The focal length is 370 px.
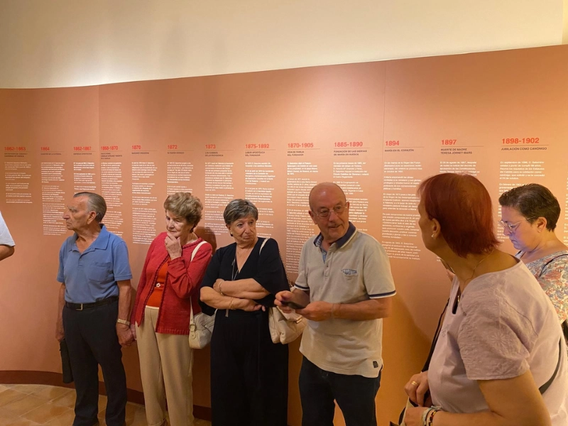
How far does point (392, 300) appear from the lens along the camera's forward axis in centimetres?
258

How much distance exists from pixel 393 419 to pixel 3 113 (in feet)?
13.8

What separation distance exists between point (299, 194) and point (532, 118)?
4.99 ft

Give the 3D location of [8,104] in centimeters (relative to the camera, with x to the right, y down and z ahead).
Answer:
(-253, -100, 343)

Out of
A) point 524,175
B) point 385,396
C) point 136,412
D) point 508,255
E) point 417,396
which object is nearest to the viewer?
point 508,255

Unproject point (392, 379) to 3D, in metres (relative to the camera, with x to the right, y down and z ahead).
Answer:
(0.76, 1.17, 2.63)

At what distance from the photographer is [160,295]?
2.63 m

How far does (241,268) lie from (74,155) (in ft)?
6.77

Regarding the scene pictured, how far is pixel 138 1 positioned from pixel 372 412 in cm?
357

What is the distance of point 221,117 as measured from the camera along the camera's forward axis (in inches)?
115

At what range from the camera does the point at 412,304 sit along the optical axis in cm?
254

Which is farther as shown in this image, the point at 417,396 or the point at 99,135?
the point at 99,135

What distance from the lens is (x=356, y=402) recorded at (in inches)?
75.2

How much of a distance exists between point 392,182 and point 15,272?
11.5 ft

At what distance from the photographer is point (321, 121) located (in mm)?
2664

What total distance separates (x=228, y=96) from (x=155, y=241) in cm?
123

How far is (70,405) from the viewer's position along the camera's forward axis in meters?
3.31

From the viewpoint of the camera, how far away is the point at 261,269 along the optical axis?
7.66ft

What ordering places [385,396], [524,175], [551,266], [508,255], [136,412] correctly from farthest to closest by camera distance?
[136,412] > [385,396] > [524,175] > [551,266] > [508,255]

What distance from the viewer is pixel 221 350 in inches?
93.7

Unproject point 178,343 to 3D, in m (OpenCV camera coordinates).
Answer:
(-0.74, 0.92, 2.62)

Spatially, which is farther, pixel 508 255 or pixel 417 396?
pixel 417 396

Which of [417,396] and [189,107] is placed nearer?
[417,396]
